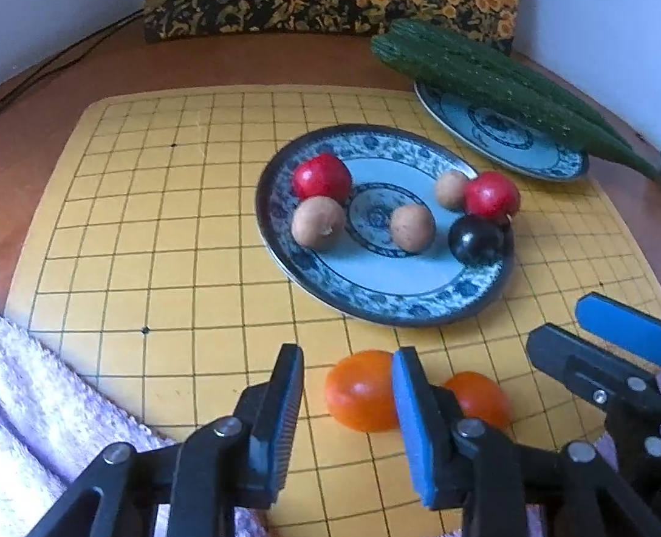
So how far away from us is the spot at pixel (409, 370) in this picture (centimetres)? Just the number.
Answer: 10.4
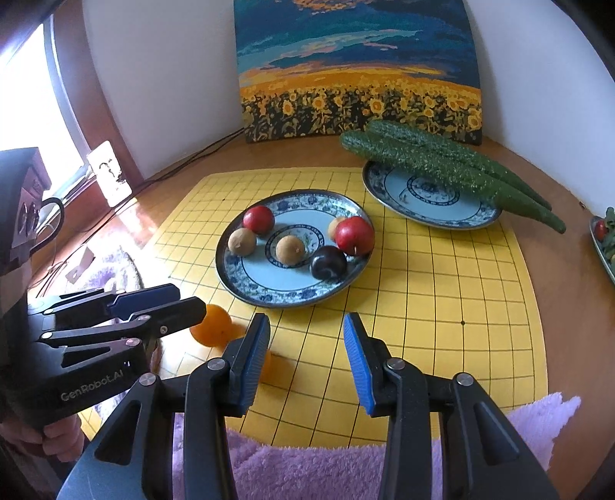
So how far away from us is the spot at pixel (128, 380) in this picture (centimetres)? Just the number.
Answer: 6.5
